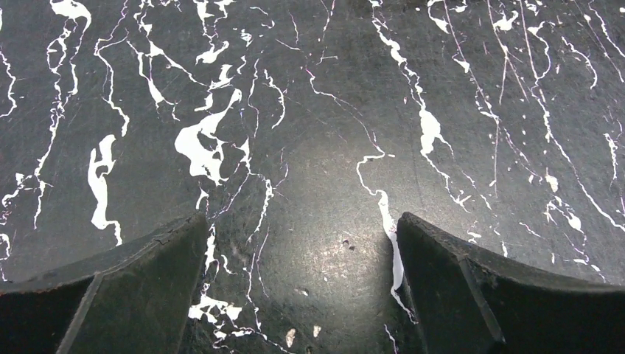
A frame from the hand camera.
Check whether the distance from the camera to pixel <593, 257> is below 3 inches.
A: No B: Yes
A: No
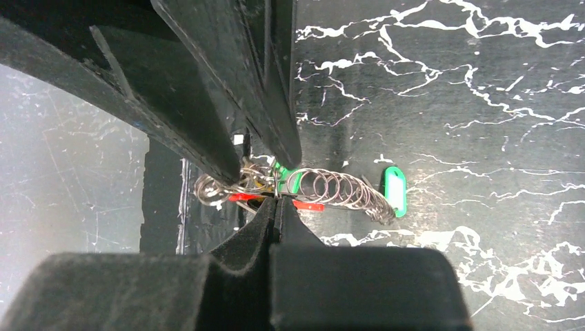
Check whether the distance from the camera to pixel <435, 159> is below 22 inches.
A: Yes B: No
A: Yes
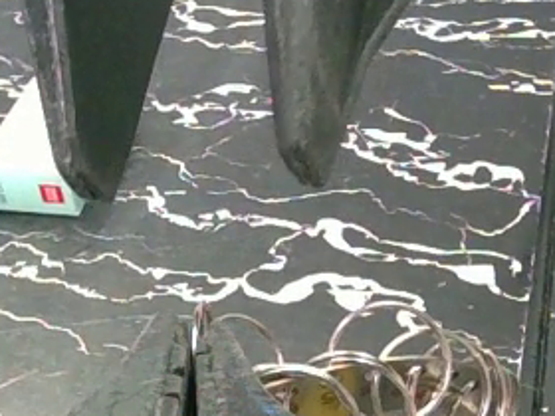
Check whether the distance from the camera to pixel <294, 76> is below 2.4 inches.
A: No B: Yes
A: No
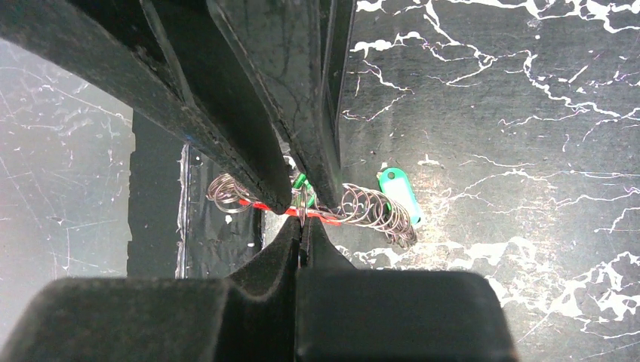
Check whether the distance from the camera to pixel <282, 243> is below 8 inches.
A: Yes B: No
A: Yes
